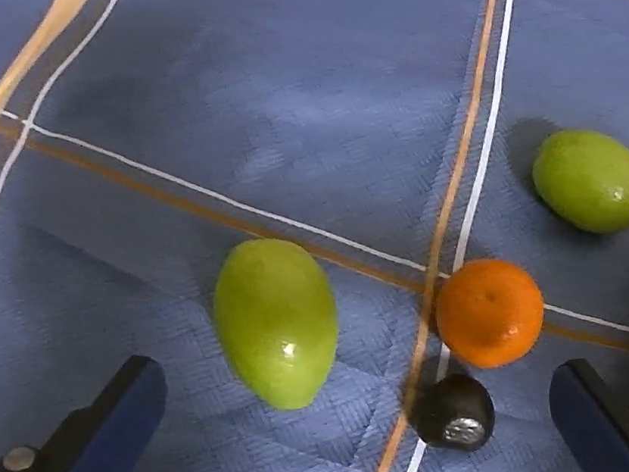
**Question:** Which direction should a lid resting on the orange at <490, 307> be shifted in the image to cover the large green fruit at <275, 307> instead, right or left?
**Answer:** Left

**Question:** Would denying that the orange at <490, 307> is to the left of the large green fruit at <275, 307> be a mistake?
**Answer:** No

